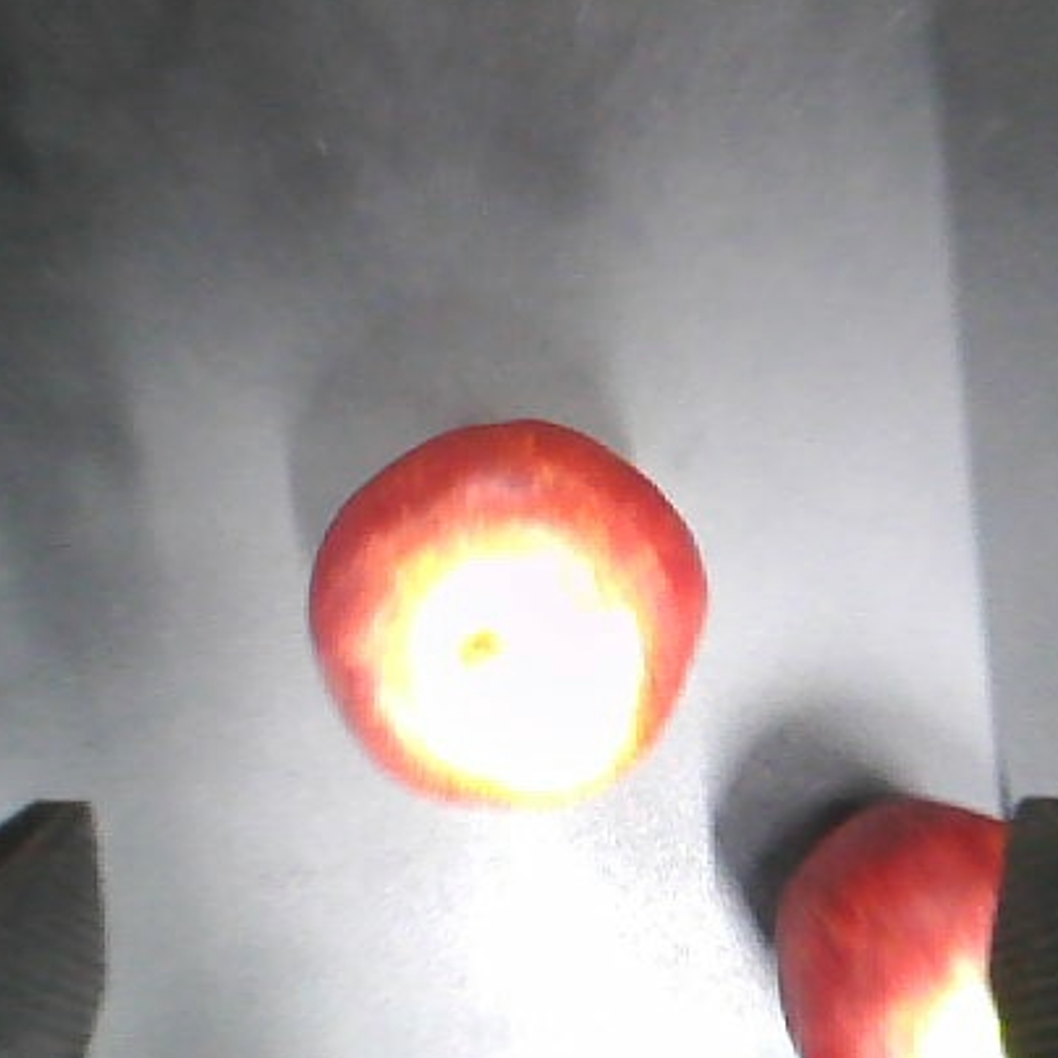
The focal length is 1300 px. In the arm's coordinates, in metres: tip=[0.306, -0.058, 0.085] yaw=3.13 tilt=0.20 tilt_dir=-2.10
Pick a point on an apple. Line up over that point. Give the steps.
Apple: at (509, 585)
Spot straight below the gripper: (477, 641)
Offset right in the picture: about 0.005 m
Offset up in the picture: about 0.009 m
Picture right, in the arm's axes = (cos(yaw), sin(yaw)) = (cos(3.13), sin(3.13)) = (-1.000, 0.012)
Picture up, in the arm's axes = (-sin(yaw), cos(yaw)) = (-0.012, -1.000)
Move = offset right * picture right + offset up * picture up = 0.005 * (-1.000, 0.012) + 0.009 * (-0.012, -1.000) = (-0.005, -0.009) m
Goal = tip + move = (0.306, -0.058) + (-0.005, -0.009) = (0.301, -0.067) m
Length of the move = sqrt((-0.005)^2 + (-0.009)^2) = 0.010 m
Lined up before moving (within 0.02 m)? 0.010 < 0.02, so yes
